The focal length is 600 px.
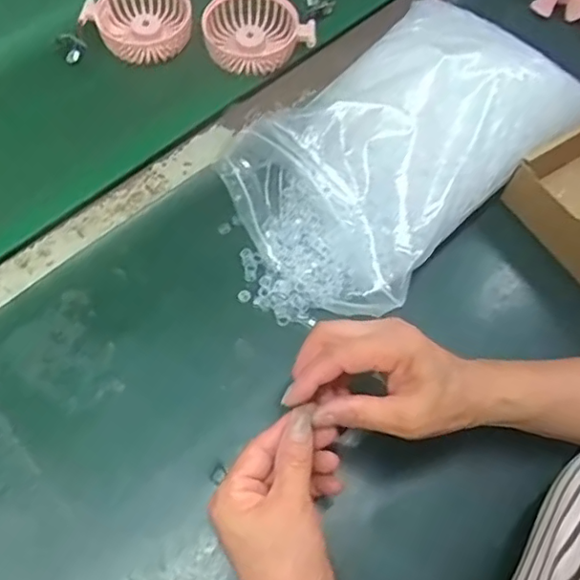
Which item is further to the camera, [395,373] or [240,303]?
[240,303]

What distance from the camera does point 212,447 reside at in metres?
0.420

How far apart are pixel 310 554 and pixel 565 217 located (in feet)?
1.017

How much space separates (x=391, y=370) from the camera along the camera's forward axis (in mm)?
359

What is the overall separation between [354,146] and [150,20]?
28.8 cm

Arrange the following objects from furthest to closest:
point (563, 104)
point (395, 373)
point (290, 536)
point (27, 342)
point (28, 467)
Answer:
point (563, 104) → point (27, 342) → point (28, 467) → point (395, 373) → point (290, 536)

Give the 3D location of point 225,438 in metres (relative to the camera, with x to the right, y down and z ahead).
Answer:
(-0.046, 0.106, 0.424)

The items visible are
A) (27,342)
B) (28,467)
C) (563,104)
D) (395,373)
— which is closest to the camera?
(395,373)

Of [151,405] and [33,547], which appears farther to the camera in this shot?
[151,405]

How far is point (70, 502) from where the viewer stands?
391 millimetres

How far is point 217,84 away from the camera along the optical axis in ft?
1.963

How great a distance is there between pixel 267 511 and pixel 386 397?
97 mm

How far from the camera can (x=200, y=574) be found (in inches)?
14.91

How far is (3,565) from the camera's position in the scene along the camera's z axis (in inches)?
14.67

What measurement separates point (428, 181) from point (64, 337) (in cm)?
29.6

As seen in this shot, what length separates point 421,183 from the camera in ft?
1.478

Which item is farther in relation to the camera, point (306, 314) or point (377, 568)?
point (306, 314)

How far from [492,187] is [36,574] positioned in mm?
424

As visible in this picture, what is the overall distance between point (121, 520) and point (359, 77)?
38.4 centimetres

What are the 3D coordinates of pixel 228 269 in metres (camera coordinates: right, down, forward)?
(-0.049, -0.016, 0.479)

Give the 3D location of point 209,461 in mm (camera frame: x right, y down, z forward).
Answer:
(-56, 119, 414)

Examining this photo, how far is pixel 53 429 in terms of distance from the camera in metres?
0.410

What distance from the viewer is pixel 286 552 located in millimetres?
315
